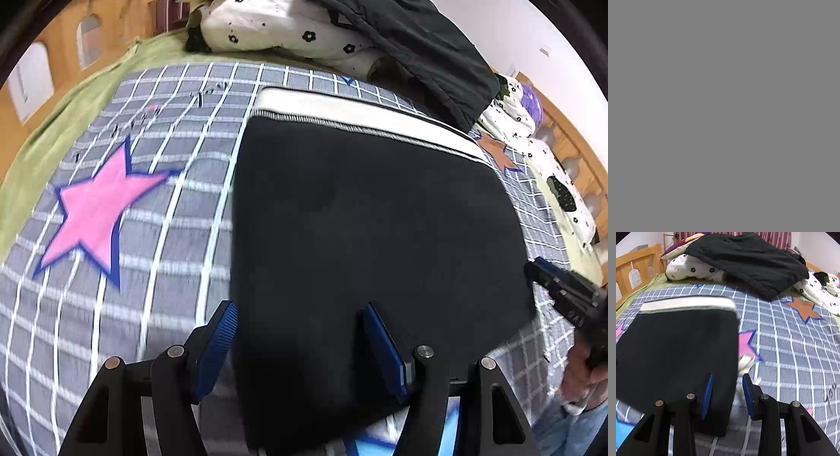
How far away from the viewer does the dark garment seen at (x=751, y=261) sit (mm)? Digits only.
296
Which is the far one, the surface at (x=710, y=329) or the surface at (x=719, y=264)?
surface at (x=719, y=264)
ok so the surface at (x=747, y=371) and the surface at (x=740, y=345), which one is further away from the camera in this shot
surface at (x=740, y=345)
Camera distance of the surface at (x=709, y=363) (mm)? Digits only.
136
